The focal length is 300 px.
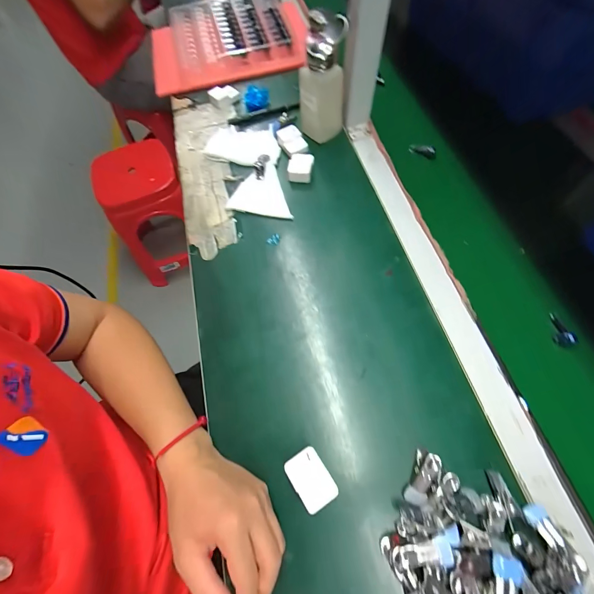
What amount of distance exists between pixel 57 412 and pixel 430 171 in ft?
2.453

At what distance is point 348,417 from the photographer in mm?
338

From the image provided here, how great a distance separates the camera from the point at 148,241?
4.500 ft

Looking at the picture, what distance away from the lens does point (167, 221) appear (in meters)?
1.329

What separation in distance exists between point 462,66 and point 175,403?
80.9 cm

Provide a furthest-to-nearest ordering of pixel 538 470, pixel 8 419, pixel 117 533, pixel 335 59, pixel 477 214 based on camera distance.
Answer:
pixel 477 214 → pixel 335 59 → pixel 538 470 → pixel 117 533 → pixel 8 419

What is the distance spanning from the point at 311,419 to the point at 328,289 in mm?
165

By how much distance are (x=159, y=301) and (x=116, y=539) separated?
3.798 feet

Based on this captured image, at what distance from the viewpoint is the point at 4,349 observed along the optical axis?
0.764 feet

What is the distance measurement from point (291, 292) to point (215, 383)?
0.149 metres

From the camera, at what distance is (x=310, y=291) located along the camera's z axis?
1.329 ft

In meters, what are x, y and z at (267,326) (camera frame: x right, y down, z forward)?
(-0.038, 0.038, 0.389)

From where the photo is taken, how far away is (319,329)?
0.383m

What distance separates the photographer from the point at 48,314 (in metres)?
0.286

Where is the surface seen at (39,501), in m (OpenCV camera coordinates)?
(-0.174, 0.138, 0.204)

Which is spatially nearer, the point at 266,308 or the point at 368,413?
the point at 368,413

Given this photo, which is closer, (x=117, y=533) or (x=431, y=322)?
(x=117, y=533)

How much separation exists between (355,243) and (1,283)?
38.3cm

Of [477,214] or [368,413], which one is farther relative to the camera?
[477,214]

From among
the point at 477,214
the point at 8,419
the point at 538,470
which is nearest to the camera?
the point at 8,419

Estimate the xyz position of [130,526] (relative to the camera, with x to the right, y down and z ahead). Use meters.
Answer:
(-0.160, 0.221, 0.289)

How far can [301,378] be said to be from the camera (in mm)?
357

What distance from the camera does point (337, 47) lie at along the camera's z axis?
0.407 meters
